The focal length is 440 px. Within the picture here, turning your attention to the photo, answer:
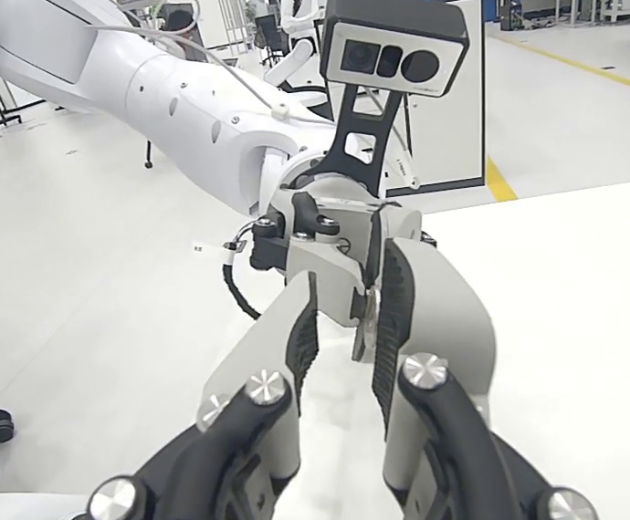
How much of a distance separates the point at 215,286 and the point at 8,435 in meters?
0.870

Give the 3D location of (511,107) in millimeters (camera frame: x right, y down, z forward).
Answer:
(1508, -1168, 3264)

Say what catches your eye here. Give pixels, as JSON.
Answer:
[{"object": "lock", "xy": [366, 327]}]

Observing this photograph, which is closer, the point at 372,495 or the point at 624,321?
the point at 372,495

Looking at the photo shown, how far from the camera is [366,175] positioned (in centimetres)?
27.5

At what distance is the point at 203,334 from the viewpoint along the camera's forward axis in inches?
61.04

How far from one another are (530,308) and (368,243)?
23.2 cm

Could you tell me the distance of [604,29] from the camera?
5088 millimetres

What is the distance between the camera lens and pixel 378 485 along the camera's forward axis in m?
0.272

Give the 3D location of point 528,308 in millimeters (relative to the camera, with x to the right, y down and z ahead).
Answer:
(191, 41, 379)

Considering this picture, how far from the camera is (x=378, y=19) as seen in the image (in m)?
0.197

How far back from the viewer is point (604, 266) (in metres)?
0.403

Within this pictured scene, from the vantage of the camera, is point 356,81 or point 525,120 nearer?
point 356,81

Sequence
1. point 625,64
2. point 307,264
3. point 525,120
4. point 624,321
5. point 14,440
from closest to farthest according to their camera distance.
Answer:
1. point 307,264
2. point 624,321
3. point 14,440
4. point 525,120
5. point 625,64

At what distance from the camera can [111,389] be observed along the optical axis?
1402 millimetres

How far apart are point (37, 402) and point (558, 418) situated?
1618mm

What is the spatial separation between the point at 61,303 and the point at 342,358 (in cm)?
197.4

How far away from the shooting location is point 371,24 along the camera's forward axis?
0.197 metres
